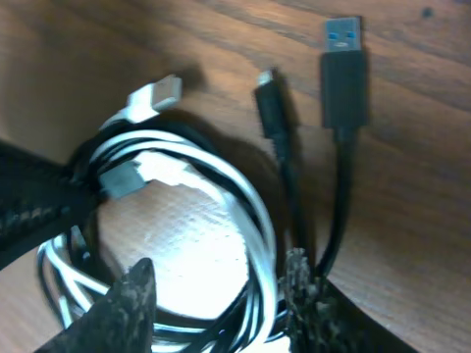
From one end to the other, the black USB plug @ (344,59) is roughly 46 mm.
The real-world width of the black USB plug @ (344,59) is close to 16 mm.
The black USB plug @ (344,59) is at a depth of 117 mm.
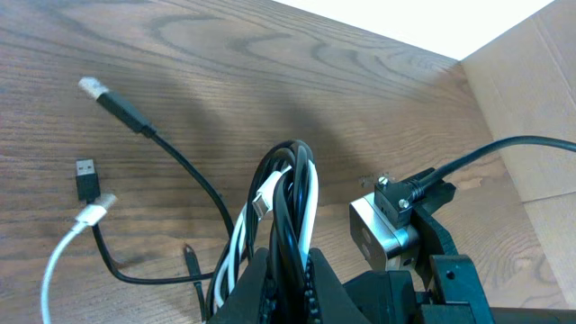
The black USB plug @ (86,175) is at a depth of 242 mm.
